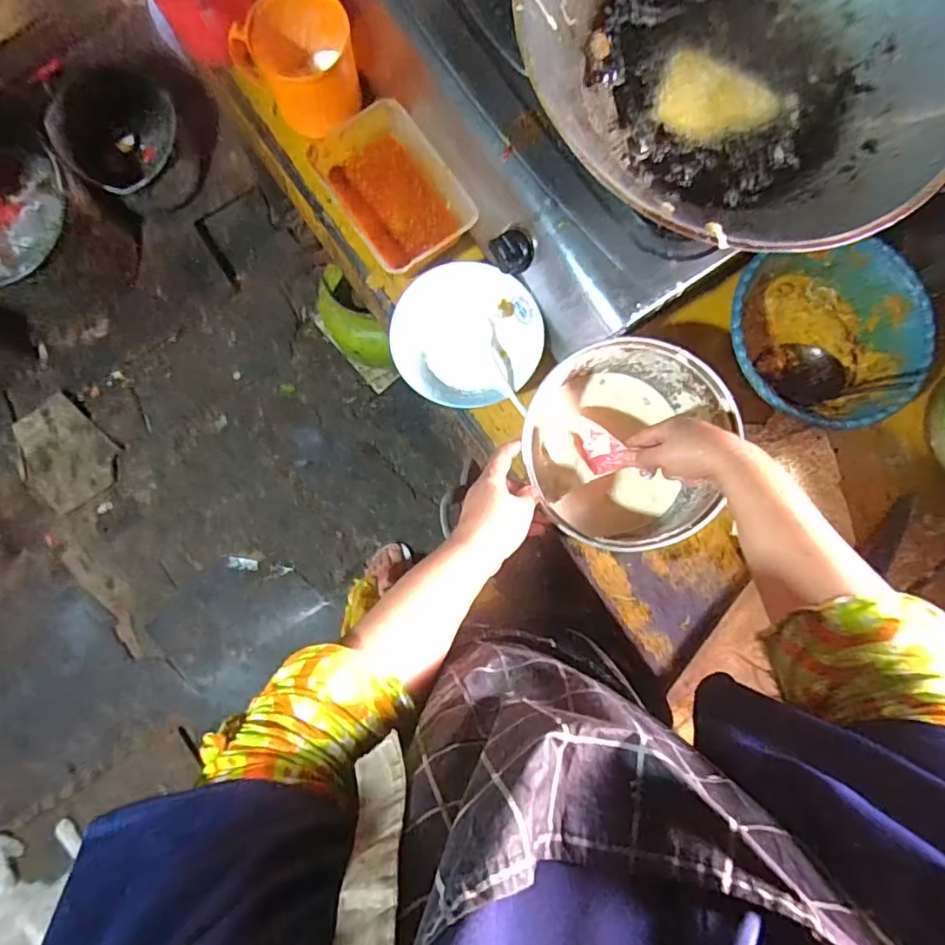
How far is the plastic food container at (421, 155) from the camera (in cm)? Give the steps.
Opposite edges: (349, 120), (441, 251)
Actual size ≈ 17.8 cm
Size in the image = √((441 - 349)² + (251 - 120)²) = 160 px
Focal length ≈ 560 px
Distance from the camera = focal length × actual size / size in the image = 560 × 17.8 / 160 = 62.3 cm
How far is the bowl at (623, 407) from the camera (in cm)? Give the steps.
Opposite edges: (521, 436), (744, 436)
Actual size ≈ 23.1 cm
Size in the image = 744 - 521 = 223 px
Distance from the camera = focal length × actual size / size in the image = 560 × 23.1 / 223 = 58.0 cm
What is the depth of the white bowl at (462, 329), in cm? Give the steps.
Opposite edges: (388, 335), (545, 335)
Actual size ≈ 17.2 cm
Size in the image = 545 - 388 = 157 px
Distance from the camera = focal length × actual size / size in the image = 560 × 17.2 / 157 = 61.4 cm
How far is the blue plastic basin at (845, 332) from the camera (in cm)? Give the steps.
Opposite edges: (730, 333), (936, 333)
Actual size ≈ 22.9 cm
Size in the image = 936 - 730 = 206 px
Distance from the camera = focal length × actual size / size in the image = 560 × 22.9 / 206 = 62.3 cm
